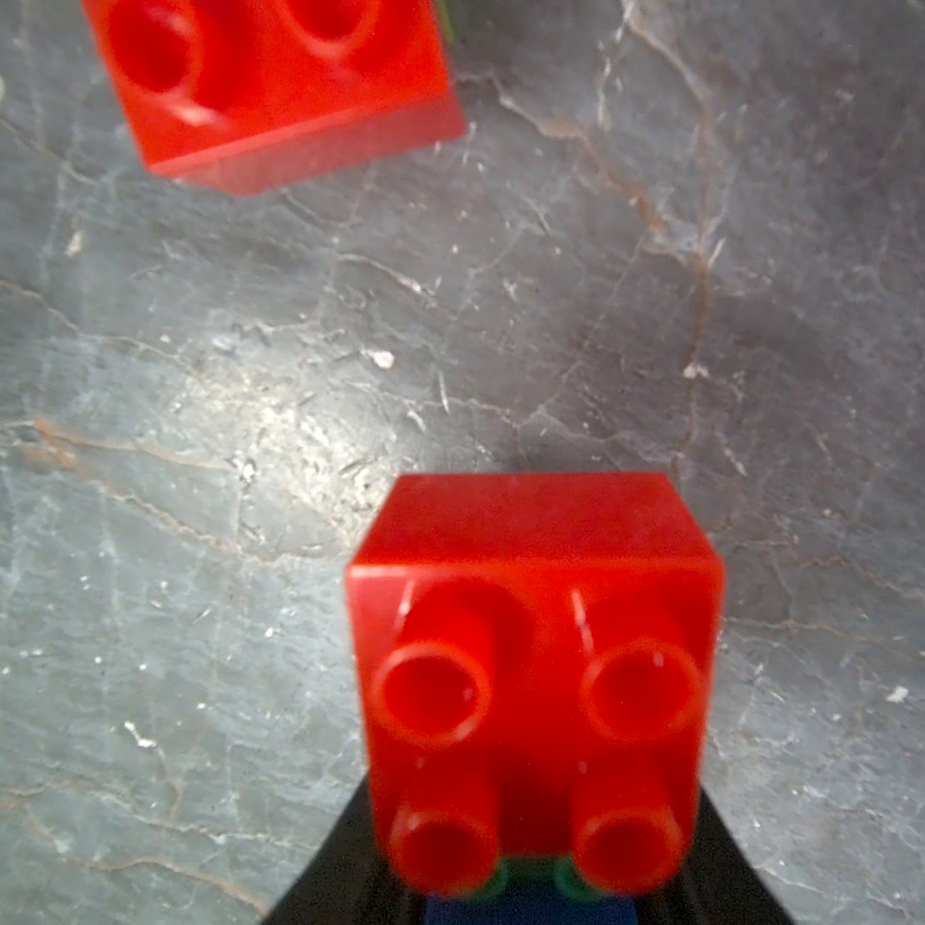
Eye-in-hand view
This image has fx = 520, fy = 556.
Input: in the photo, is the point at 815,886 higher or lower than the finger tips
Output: lower
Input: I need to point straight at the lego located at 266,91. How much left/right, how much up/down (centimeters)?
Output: left 2.6 cm, up 9.4 cm
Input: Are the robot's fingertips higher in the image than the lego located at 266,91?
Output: no
